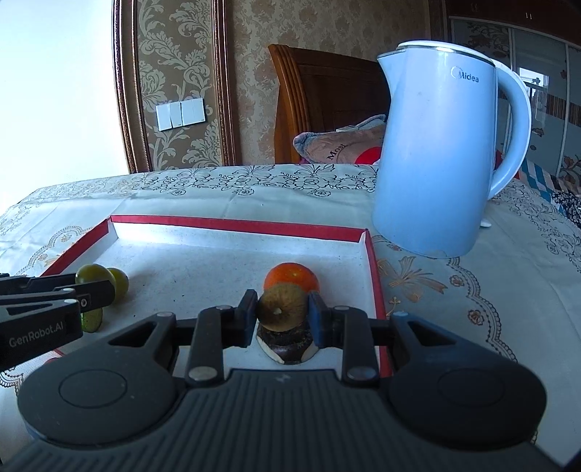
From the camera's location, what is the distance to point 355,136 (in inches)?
42.04

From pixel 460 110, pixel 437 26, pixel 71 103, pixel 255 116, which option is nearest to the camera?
pixel 460 110

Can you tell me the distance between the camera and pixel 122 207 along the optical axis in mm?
403

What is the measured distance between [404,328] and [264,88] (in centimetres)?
117.5

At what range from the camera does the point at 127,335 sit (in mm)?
71

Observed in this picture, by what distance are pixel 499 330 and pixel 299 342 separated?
0.596ft

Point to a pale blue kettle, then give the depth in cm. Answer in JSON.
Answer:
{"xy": [431, 156], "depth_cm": 23.7}

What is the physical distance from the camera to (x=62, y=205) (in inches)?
17.20

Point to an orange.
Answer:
[291, 276]

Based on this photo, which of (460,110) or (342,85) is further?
(342,85)

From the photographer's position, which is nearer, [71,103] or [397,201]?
[397,201]

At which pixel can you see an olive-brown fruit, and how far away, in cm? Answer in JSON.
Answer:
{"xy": [279, 308], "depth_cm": 12.9}

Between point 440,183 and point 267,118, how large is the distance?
1016mm

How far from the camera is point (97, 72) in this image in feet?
1.978

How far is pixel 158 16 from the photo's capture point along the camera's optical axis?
61.6cm

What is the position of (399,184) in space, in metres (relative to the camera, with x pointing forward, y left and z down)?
(0.274, -0.128, -0.049)

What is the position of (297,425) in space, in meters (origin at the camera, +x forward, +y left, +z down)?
(0.041, -0.003, 0.037)

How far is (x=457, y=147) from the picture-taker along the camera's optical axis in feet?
0.721

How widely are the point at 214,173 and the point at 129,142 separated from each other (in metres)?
0.461

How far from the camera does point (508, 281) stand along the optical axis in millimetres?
218
